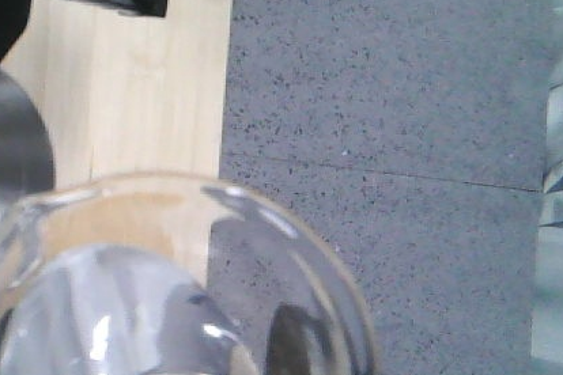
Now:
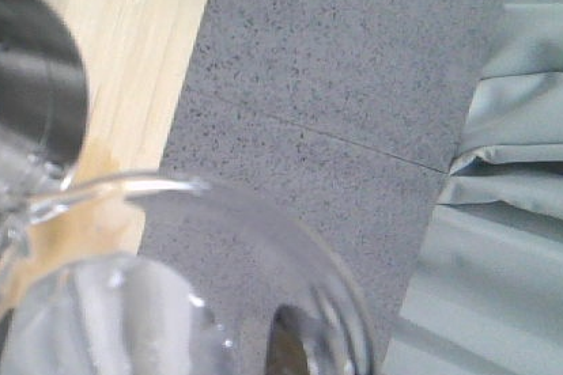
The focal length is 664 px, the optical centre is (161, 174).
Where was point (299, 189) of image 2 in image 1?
[376, 234]
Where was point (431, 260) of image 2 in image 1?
[549, 287]
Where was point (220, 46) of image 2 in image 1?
[254, 107]
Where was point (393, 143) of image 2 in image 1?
[470, 170]
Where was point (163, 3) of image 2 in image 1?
[184, 76]
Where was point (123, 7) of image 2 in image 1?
[144, 87]
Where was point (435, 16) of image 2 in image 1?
[480, 35]
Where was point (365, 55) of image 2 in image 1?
[411, 87]
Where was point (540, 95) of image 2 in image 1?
out of view
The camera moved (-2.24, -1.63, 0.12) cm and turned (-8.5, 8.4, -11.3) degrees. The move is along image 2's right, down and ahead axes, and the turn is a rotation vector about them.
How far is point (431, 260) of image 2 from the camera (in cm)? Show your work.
In image 1: (549, 287)
Lens distortion: small
Without the rotation = (549, 287) rotated by (8.5, -8.4, 11.3) degrees = (405, 242)
Disparity in x = 405 - 431 = -26 px
Pixels from centre = 405 - 161 = 244 px
Depth = (focal length * move right - pixels from centre * move ahead) / disparity = (664 * (-2.24) - 244 * 0.12) / (-26) = (-1487.36 - 29.28) / (-26) = -1516.64 / (-26) = 58.3 cm
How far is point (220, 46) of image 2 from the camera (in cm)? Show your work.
In image 1: (254, 107)
Lens distortion: small
Without the rotation = (254, 107) rotated by (8.5, -8.4, 11.3) degrees = (179, 17)
Disparity in x = 179 - 220 = -41 px
Pixels from centre = 179 - 161 = 18 px
Depth = (focal length * move right - pixels from centre * move ahead) / disparity = (664 * (-2.24) - 18 * 0.12) / (-41) = (-1487.36 - 2.16) / (-41) = -1489.52 / (-41) = 36.3 cm
